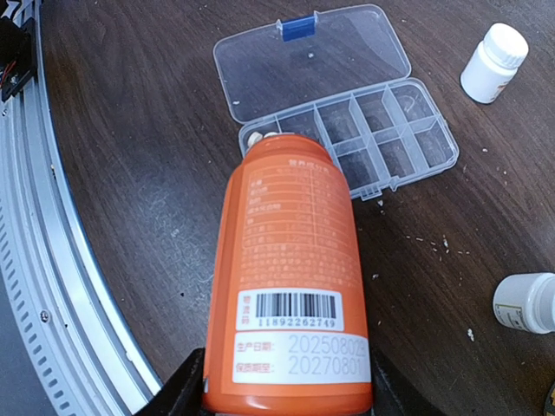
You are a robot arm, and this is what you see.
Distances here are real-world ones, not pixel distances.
| dist the spot at pixel (336, 195) to the spot at pixel (142, 114) | 0.19 metres |
| the spot at pixel (142, 114) vs the spot at pixel (430, 131) farther | The spot at pixel (142, 114) |
| the spot at pixel (336, 195) camera range | 0.10 metres |
| camera distance the spot at pixel (484, 392) minus the spot at pixel (229, 334) | 0.06 metres |
| distance from camera to the spot at pixel (250, 209) | 0.09 metres |
| camera-to-spot at pixel (438, 118) distance | 0.16 metres |
